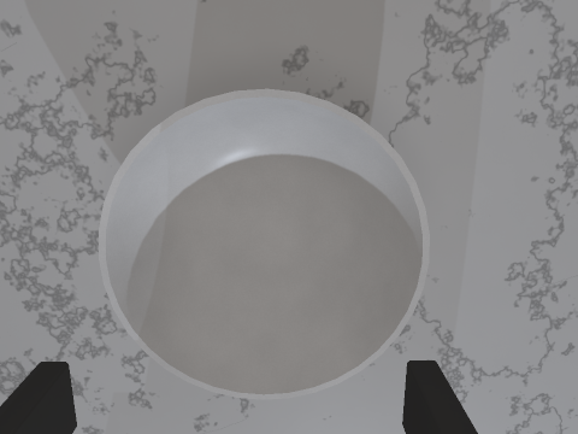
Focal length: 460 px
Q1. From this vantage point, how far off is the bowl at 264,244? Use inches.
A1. 9.5in

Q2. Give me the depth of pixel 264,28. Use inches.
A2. 8.5in

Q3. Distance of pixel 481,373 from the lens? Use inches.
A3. 10.7in

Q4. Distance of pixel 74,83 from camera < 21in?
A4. yes

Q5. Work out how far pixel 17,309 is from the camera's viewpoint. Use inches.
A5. 9.9in

